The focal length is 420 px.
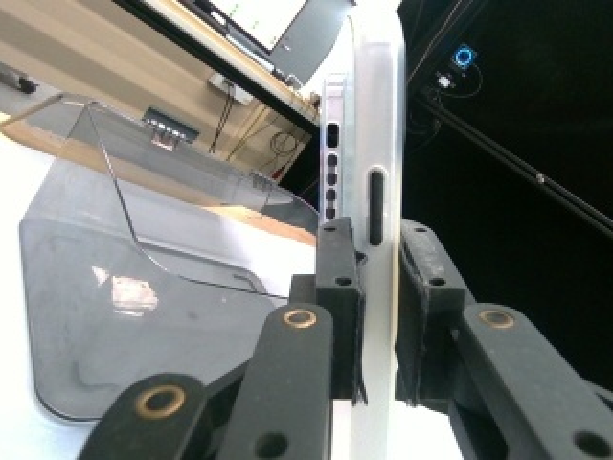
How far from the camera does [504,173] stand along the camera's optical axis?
127.0 cm

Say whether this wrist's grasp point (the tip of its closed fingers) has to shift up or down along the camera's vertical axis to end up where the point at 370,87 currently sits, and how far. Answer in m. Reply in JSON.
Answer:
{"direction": "up", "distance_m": 0.039}

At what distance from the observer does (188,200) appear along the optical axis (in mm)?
366

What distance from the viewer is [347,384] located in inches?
3.09

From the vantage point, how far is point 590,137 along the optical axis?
1116mm

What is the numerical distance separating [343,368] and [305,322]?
0.01 m

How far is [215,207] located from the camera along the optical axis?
386 mm

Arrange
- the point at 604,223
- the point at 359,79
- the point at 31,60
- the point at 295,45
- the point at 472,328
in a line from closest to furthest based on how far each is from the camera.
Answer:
1. the point at 472,328
2. the point at 359,79
3. the point at 604,223
4. the point at 31,60
5. the point at 295,45

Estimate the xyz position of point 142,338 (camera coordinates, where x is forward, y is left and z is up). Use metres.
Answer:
(0.190, 0.073, -0.049)

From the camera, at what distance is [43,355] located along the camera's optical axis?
0.676 ft

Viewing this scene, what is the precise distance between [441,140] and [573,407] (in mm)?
1512

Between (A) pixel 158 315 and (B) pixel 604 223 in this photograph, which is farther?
(B) pixel 604 223

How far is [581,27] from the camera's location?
1.18 m

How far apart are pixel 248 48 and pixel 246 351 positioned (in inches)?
62.37

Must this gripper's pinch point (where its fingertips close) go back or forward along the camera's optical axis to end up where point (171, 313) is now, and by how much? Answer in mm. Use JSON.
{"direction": "forward", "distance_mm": 75}

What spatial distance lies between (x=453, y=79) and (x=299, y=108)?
0.57 metres

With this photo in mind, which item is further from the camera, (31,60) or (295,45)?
(295,45)

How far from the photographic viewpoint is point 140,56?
132.6cm

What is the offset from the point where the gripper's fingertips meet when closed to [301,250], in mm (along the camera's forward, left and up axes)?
(314, 20, -13)

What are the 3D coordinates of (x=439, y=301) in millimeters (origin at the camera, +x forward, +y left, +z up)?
(76, -25, -13)

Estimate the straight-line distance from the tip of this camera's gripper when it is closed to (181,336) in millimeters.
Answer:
124

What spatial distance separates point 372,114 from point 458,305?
4.4 centimetres

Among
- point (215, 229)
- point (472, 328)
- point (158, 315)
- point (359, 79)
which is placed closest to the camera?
point (472, 328)

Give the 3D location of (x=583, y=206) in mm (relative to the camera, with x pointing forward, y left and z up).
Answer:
(1080, -750, 65)

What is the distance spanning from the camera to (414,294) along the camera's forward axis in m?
0.08

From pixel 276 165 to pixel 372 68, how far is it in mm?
1786

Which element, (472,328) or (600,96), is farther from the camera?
(600,96)
